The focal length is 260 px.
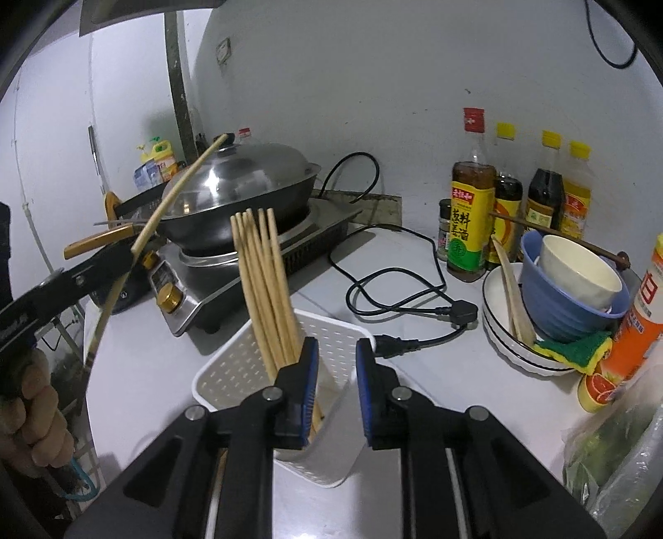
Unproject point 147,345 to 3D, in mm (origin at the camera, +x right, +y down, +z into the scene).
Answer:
(-327, 118, 342)

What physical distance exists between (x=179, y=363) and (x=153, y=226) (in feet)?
0.868

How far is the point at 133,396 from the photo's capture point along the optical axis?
254 mm

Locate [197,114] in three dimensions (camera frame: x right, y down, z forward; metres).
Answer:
(-0.623, -0.734, 0.845)

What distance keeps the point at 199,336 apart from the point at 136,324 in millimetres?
197

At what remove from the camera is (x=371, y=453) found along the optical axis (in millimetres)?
191

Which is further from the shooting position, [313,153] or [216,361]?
[313,153]

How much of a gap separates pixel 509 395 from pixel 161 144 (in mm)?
1288

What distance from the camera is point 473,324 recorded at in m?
0.299

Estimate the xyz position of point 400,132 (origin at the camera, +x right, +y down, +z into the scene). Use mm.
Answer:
(128, -286, 432)

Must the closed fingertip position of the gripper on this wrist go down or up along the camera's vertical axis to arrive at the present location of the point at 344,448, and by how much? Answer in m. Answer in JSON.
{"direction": "down", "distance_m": 0.084}

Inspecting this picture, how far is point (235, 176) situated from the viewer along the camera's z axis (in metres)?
0.332

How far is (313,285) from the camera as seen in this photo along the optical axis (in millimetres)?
425

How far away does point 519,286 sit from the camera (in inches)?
10.53

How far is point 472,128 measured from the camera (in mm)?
258

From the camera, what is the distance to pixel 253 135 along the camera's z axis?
707 mm

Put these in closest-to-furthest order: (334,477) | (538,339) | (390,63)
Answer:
(334,477) < (538,339) < (390,63)

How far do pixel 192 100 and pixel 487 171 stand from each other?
1.199m

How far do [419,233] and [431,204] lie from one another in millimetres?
73

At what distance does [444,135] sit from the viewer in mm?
381

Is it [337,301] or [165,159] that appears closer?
[337,301]

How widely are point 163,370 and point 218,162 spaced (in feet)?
1.086

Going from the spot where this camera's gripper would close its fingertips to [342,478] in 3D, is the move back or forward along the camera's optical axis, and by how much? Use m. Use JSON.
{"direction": "forward", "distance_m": 0.037}

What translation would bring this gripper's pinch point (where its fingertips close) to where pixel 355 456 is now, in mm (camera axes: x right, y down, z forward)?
(16, 118, 51)

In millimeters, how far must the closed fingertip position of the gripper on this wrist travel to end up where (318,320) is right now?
58

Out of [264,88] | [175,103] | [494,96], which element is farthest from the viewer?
[175,103]

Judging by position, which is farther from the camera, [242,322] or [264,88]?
[264,88]
